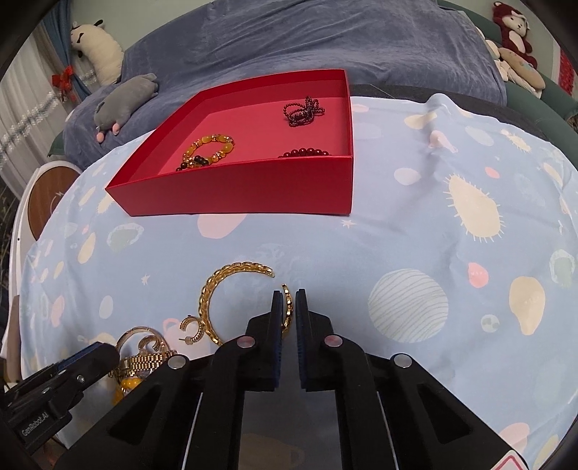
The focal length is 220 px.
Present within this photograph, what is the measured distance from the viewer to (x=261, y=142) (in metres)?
0.237

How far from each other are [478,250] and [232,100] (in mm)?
385

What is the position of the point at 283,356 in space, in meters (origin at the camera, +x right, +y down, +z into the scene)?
(-0.004, 0.062, 0.111)

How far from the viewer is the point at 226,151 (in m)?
0.235

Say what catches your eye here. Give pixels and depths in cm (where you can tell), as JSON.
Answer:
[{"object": "red tray", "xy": [253, 191], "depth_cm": 15.1}, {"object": "pale blue spotted cloth", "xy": [415, 235], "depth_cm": 13.4}, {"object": "tangled dark red bead chain", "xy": [303, 110]}, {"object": "small gold hoop earring", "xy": [192, 327]}, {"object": "amber bead bracelet", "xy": [210, 150]}]

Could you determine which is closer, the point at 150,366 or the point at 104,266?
the point at 150,366

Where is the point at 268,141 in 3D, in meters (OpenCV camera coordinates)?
(-0.024, -0.115, 0.235)

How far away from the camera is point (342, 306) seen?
0.396 feet

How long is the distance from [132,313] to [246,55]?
3.915 feet

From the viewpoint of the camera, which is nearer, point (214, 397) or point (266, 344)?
point (214, 397)

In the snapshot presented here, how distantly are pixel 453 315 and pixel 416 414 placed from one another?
8.4 cm

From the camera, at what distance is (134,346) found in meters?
0.126

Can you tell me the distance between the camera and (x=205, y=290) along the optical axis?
0.142 m

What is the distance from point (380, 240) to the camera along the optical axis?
0.139 metres

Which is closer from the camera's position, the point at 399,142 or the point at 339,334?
the point at 339,334

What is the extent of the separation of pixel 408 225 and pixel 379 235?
0.074 feet

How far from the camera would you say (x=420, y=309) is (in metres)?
0.109

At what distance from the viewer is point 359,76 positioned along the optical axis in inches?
23.90
